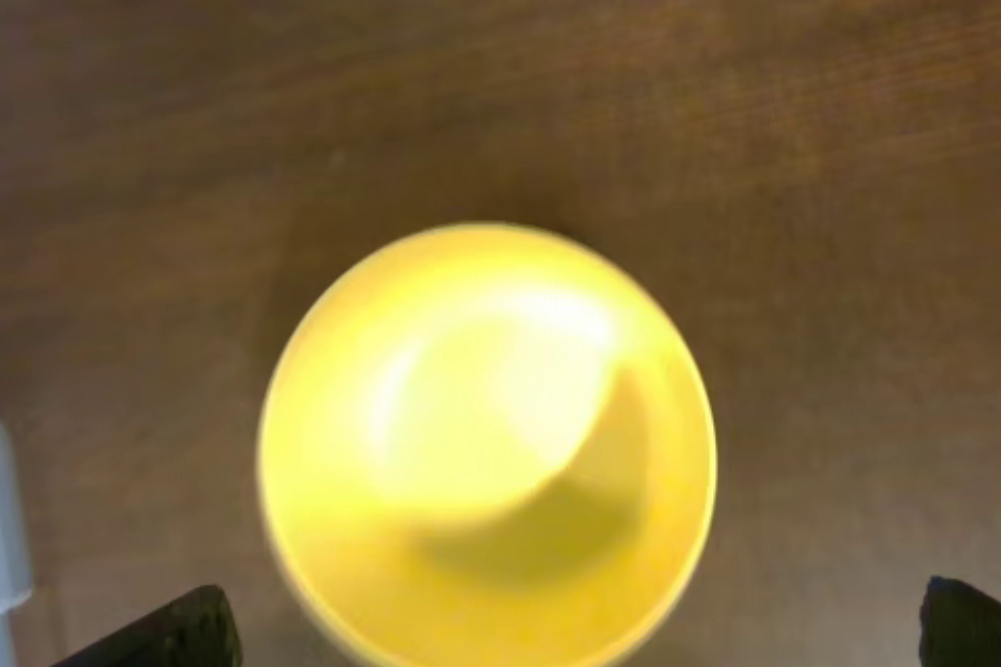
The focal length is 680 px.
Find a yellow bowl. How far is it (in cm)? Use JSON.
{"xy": [487, 454], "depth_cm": 21.7}
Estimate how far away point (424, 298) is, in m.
0.20
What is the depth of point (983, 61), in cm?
20.3
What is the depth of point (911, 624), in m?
0.20
